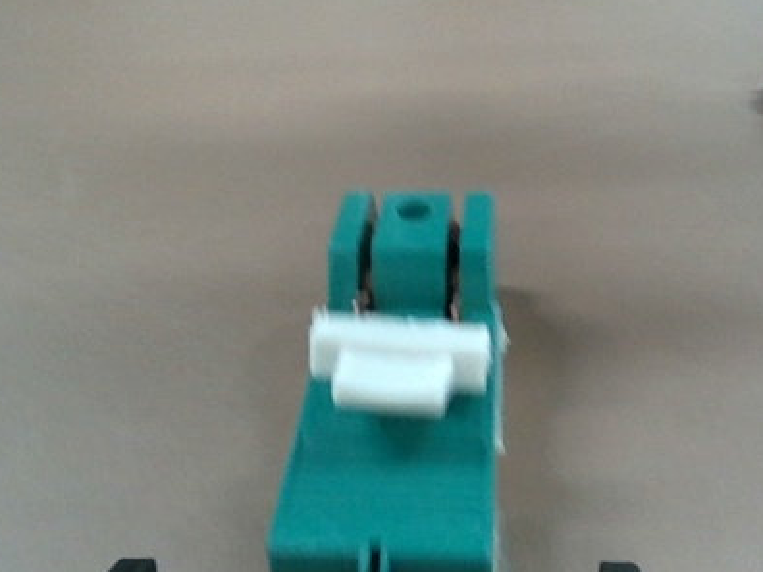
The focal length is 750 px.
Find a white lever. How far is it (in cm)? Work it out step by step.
Pixel: (397, 363)
Endpoints: (312, 357), (488, 373)
Size in the image = √((488 − 312)² + (373 − 357)²) = 177 px
True size ≈ 3.9 cm
Depth = focal length × true size ÷ size in the image = 750 × 3.9 ÷ 177 = 16.5 cm
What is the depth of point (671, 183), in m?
0.29
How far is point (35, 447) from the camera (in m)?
0.20
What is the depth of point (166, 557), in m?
0.17
